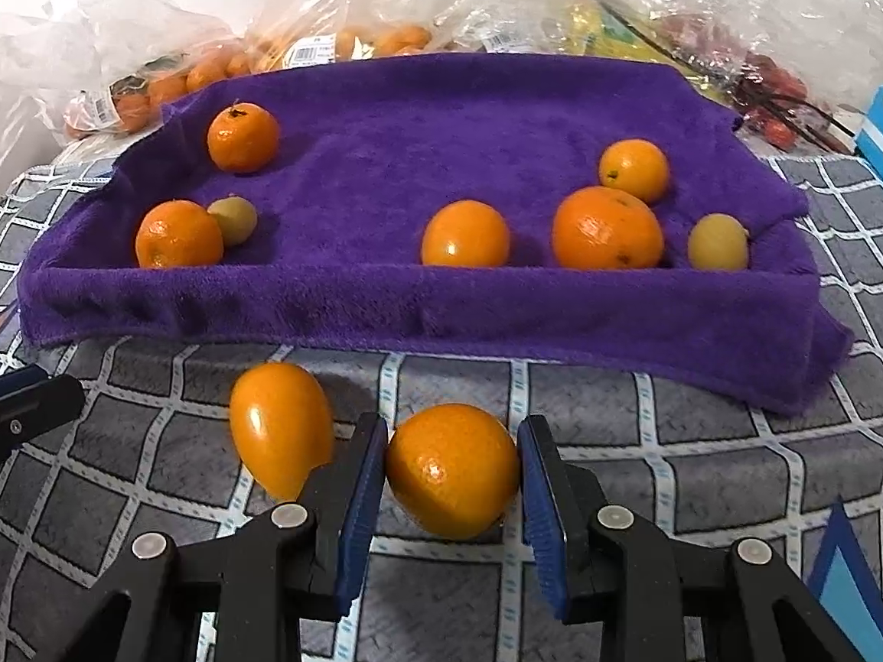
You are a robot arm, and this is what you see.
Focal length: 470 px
To move the grey checked cloth at pixel (789, 476) farther from the middle of the picture, which way would it have to go, right or left?
Answer:
right
Right or left: which direction should I push the grey checked cloth at pixel (789, 476) to widen its gap from the photo's centre line?
Answer:
right
